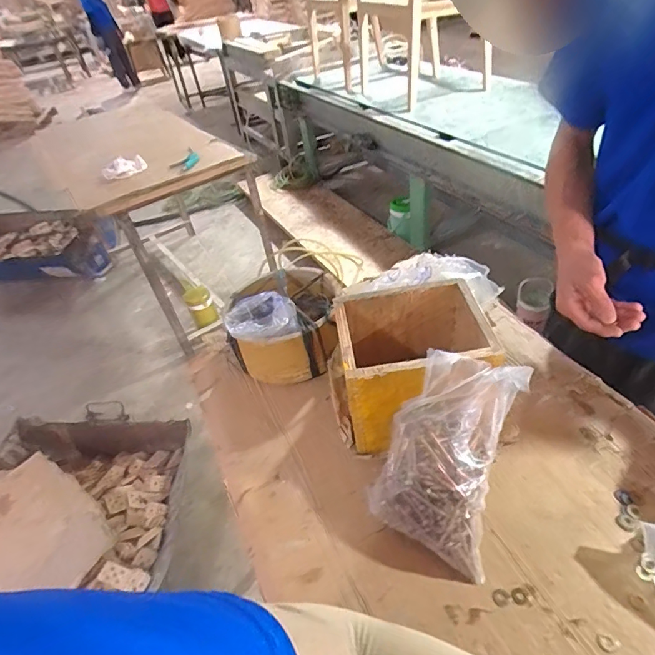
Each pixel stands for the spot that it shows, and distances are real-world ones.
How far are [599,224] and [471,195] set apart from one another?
1519mm

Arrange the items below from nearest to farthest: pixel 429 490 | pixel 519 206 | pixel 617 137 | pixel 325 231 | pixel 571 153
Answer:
pixel 429 490 → pixel 617 137 → pixel 571 153 → pixel 519 206 → pixel 325 231

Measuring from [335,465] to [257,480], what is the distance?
0.397 feet

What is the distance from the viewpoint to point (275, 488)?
0.66m

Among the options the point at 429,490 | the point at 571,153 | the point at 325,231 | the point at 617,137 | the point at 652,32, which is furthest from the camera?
the point at 325,231

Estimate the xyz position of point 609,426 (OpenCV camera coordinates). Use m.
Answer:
(0.433, 0.152, 0.655)

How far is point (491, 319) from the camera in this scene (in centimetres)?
88.4

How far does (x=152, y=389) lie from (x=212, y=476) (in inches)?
25.07

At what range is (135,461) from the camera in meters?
1.61

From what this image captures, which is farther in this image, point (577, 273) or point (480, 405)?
point (577, 273)

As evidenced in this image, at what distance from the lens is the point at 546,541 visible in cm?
54.2

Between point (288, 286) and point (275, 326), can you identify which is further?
point (288, 286)

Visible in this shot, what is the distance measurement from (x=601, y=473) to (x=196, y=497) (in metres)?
1.40

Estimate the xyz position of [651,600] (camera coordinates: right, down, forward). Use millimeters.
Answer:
(368, 310, 474)

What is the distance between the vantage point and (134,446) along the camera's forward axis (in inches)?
65.00

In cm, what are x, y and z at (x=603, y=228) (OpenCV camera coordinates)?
(42.9, -15.3, 67.9)

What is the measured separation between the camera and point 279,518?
621 mm

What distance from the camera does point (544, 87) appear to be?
2.572 ft

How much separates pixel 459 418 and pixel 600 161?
0.48 meters

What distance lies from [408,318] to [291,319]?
20.0cm

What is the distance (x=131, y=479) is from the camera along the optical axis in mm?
1558

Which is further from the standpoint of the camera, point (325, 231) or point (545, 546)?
point (325, 231)

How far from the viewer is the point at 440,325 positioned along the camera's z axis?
0.75 metres
